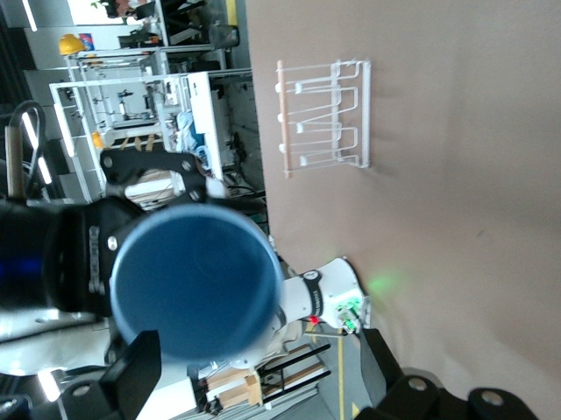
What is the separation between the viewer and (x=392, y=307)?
827 mm

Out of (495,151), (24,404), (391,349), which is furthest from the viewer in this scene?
(391,349)

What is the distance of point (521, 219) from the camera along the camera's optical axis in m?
0.478

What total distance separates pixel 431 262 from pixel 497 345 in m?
0.174

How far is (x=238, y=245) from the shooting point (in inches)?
7.29

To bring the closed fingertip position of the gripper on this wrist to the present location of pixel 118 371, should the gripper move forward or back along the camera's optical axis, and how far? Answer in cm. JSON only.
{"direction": "back", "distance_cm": 4.9}

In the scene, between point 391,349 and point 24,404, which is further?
point 391,349

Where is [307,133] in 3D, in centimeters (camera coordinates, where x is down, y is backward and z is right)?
(-22.9, -99.7, 7.2)

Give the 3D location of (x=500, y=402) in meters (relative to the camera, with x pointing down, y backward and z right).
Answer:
(0.052, -0.092, 0.059)

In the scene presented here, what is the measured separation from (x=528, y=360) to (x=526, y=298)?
0.336ft

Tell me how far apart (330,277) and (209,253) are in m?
0.781

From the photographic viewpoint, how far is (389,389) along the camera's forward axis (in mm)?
109

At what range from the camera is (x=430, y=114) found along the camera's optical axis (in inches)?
23.13

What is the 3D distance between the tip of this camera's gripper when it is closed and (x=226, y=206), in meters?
0.088

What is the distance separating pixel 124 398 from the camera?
4.58 inches

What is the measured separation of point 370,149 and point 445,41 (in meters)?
0.277

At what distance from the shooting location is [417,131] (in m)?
0.625

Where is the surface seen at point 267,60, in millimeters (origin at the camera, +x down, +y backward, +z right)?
(-540, -1209, -54)

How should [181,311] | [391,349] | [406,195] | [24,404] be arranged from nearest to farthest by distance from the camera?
1. [24,404]
2. [181,311]
3. [406,195]
4. [391,349]

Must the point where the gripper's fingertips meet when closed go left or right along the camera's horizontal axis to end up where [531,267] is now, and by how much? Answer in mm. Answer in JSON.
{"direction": "right", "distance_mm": 366}

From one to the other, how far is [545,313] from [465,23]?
17.10 inches

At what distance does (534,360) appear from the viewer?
50.5 cm

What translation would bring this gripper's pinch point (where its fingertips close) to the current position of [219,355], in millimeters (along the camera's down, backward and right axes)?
(12, -4, -21)

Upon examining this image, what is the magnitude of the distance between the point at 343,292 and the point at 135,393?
0.827m

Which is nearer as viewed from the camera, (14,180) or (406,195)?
(14,180)

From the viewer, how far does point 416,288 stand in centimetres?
72.3

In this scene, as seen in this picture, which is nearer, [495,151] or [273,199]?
[495,151]
